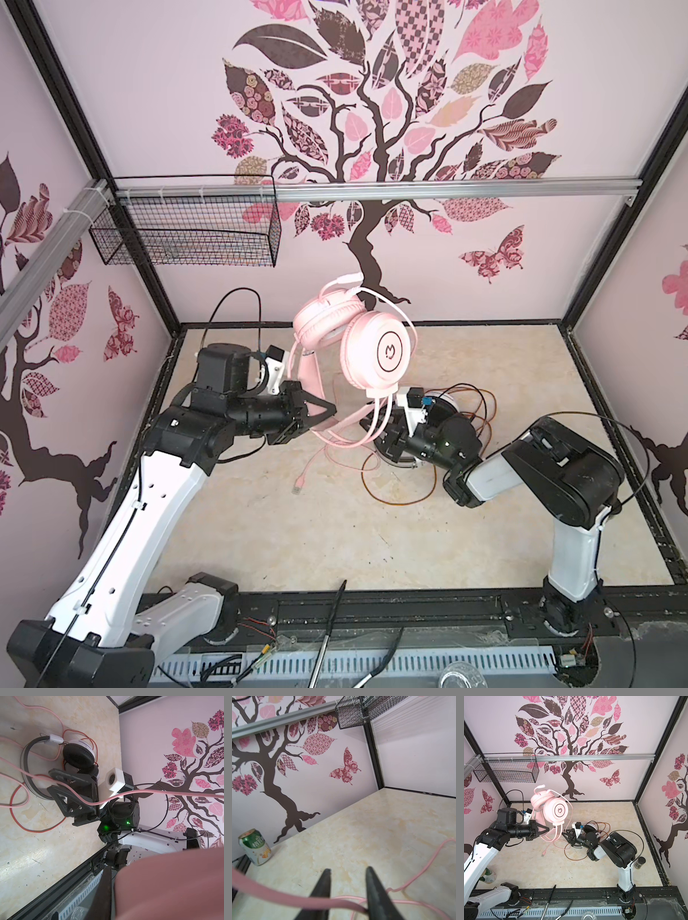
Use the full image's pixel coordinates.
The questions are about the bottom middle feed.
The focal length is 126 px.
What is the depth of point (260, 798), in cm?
55.9
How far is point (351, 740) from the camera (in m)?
0.669
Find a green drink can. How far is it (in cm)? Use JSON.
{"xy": [255, 847], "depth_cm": 43.0}
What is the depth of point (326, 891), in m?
0.071
